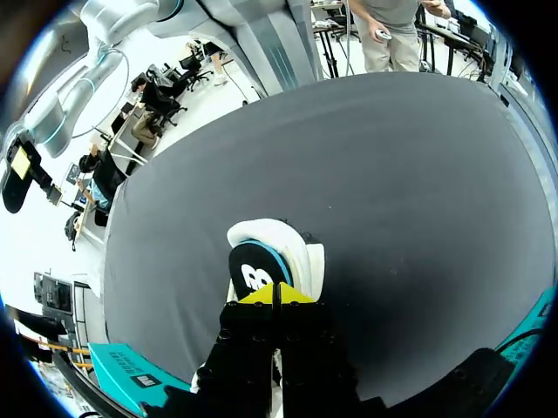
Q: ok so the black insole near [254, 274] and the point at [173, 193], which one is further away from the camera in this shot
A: point at [173, 193]
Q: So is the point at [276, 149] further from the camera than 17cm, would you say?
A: Yes.
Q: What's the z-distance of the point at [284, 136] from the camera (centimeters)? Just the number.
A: 33.2
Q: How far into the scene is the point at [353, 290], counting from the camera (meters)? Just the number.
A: 0.199
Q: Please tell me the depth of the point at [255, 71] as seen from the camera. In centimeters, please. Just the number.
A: 60.1
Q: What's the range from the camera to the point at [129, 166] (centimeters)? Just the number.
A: 247.9
